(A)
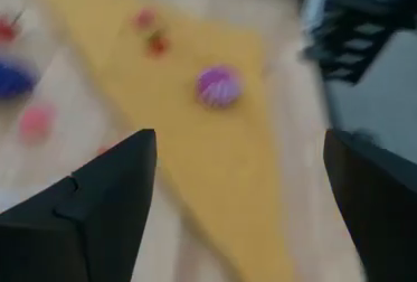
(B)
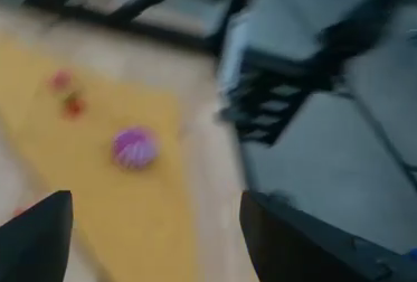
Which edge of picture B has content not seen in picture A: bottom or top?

top

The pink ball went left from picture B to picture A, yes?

no

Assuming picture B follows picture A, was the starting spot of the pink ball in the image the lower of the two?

no

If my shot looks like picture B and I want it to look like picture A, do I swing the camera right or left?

left

